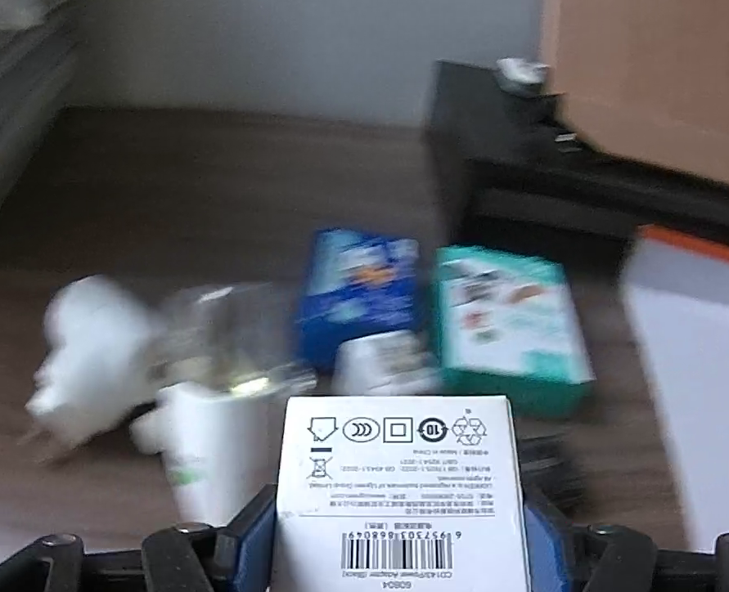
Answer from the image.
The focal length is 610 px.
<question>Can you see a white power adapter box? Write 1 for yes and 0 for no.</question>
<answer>1</answer>
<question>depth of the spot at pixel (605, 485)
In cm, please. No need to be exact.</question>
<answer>28</answer>
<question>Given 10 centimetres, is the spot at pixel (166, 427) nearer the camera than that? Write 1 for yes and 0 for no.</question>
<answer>0</answer>
